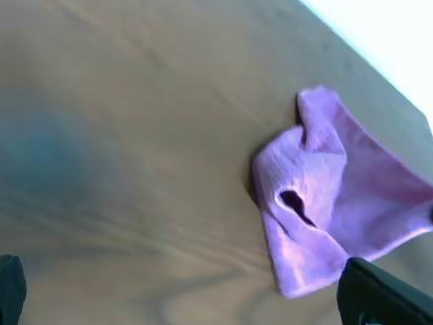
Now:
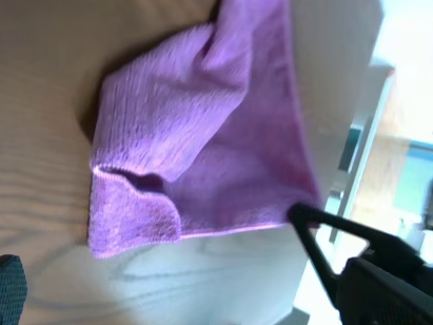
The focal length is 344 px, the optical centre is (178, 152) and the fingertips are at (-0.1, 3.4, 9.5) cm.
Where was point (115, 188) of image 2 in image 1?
[285, 233]
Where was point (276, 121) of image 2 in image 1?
[379, 167]
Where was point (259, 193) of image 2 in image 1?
[398, 216]
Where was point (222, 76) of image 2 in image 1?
[324, 148]
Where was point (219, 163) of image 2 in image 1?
[352, 211]
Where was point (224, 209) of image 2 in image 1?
[376, 235]
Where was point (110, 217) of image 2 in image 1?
[289, 262]
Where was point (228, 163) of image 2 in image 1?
[358, 209]
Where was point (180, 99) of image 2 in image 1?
[308, 155]
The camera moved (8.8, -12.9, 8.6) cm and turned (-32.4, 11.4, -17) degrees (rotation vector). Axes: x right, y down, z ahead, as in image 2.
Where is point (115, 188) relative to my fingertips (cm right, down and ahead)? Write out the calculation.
Same point in image 1: (285, 233)
Lens distortion: small
With the camera's turn undone = (285, 233) rotated by (32.4, -11.4, 17) degrees = (215, 53)
Disparity in y = 53 - 188 = -135 px
Pixels from centre = 53 - 152 = -99 px
Depth = (focal length · move down - pixels from centre · move ahead) / disparity = (344 · (-12.9) - (-99) · 8.6) / (-135) = (-4437.6 - (-851.4)) / (-135) = -3586.2 / (-135) = 26.6 cm
Right of the camera = (x - centre x) · depth / focal length = (115 - 178) · 26.6 / 344 = -4.9 cm
Down from the camera = (y - centre y) · depth / focal length = (188 - 152) · 26.6 / 344 = 2.8 cm
Offset = (right, down, depth) - fingertips = (-4.9, 2.8, 26.6) - (-0.1, 3.4, 9.5) = (-4.8, -0.6, 17.1) cm
Between the fingers? no
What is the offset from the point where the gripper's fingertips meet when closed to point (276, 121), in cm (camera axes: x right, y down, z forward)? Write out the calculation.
Same point in image 1: (379, 167)
Lens distortion: small
With the camera's turn undone = (379, 167) rotated by (32.4, -11.4, 17) degrees = (326, 19)
Disparity in y = 19 - 121 = -102 px
Pixels from centre = 19 - 152 = -133 px
Depth = (focal length · move down - pixels from centre · move ahead) / disparity = (344 · (-12.9) - (-133) · 8.6) / (-102) = (-4437.6 - (-1143.8)) / (-102) = -3293.8 / (-102) = 32.3 cm
Right of the camera = (x - centre x) · depth / focal length = (276 - 178) · 32.3 / 344 = 9.2 cm
Down from the camera = (y - centre y) · depth / focal length = (121 - 152) · 32.3 / 344 = -2.9 cm
Offset = (right, down, depth) - fingertips = (9.2, -2.9, 32.3) - (-0.1, 3.4, 9.5) = (9.3, -6.3, 22.8) cm
Between the fingers? no
